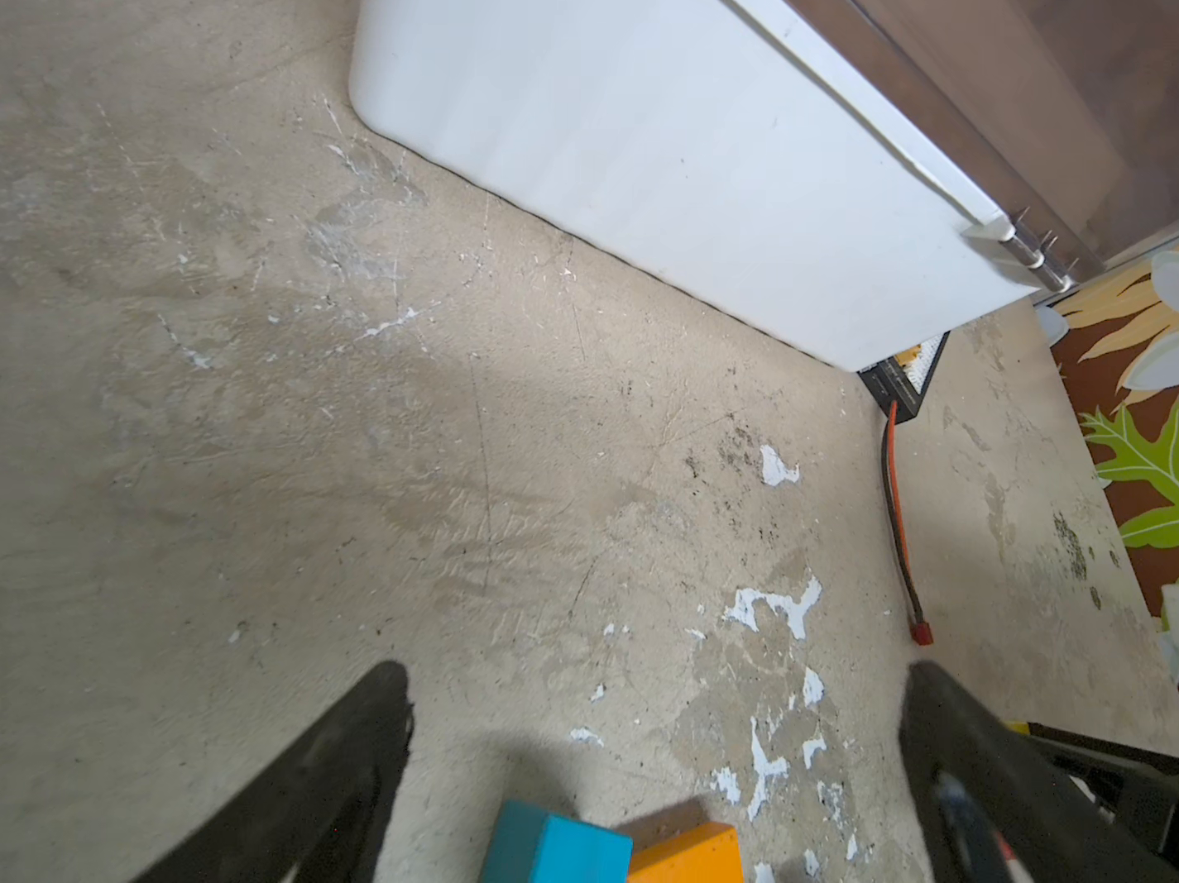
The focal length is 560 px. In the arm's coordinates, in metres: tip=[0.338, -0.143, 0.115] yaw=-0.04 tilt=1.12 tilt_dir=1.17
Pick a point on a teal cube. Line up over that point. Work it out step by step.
Teal cube: pixel (547, 847)
Going straight down, the gripper lands at: (444, 720)
Error right in the picture ≈ 0.023 m
Error up in the picture ≈ -0.027 m
Picture right, in the arm's axes = (cos(yaw), sin(yaw)) = (cos(-0.04), sin(-0.04)) = (0.999, -0.040)
Picture up, in the arm's axes = (-sin(yaw), cos(yaw)) = (0.040, 0.999)
Move = error right × picture right + error up × picture up = 0.023 × (0.999, -0.040) + (-0.027) × (0.040, 0.999) = (0.022, -0.028) m
New position = tip + move = (0.338, -0.143) + (0.022, -0.028) = (0.360, -0.171) m
Distance to move = √(0.022² + (-0.028)²) = 0.036 m
Lined up already (within 0.02 m)? 0.036 ≥ 0.02, so no
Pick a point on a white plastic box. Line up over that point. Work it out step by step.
White plastic box: pixel (640, 106)
Going straight down, the gripper lands at: (444, 720)
Error right in the picture ≈ 0.006 m
Error up in the picture ≈ 0.175 m
Picture right, in the arm's axes = (cos(yaw), sin(yaw)) = (cos(-0.04), sin(-0.04)) = (0.999, -0.040)
Picture up, in the arm's axes = (-sin(yaw), cos(yaw)) = (0.040, 0.999)
Move = error right × picture right + error up × picture up = 0.006 × (0.999, -0.040) + 0.175 × (0.040, 0.999) = (0.013, 0.175) m
New position = tip + move = (0.338, -0.143) + (0.013, 0.175) = (0.351, 0.032) m
Distance to move = √(0.013² + 0.175²) = 0.175 m
Lined up already (within 0.02 m)? 0.175 ≥ 0.02, so no
